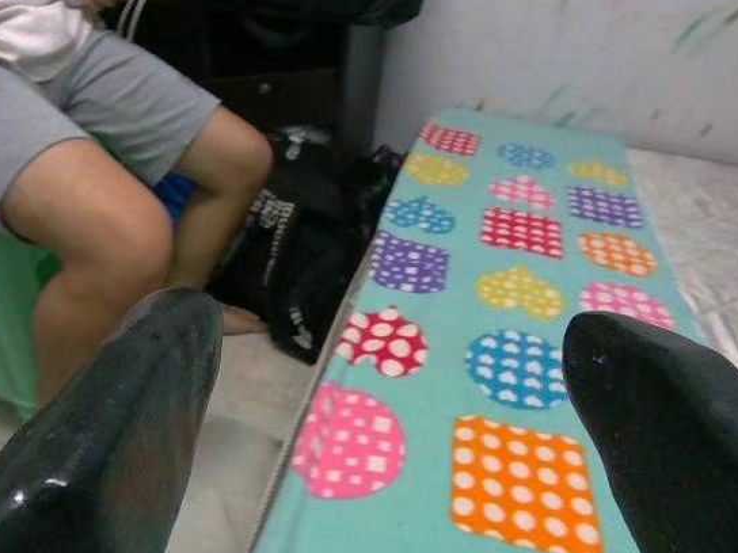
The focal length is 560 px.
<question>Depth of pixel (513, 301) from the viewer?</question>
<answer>Approximately 29.9 inches</answer>
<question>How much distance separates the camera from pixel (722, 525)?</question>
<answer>Approximately 2.5 inches</answer>
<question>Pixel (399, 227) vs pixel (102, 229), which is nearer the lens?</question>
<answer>Pixel (102, 229)</answer>
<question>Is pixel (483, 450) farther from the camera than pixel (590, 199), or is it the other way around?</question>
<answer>Pixel (590, 199)</answer>
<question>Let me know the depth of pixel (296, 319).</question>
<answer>Approximately 46.3 inches</answer>
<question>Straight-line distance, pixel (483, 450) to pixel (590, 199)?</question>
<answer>Approximately 26.6 inches</answer>
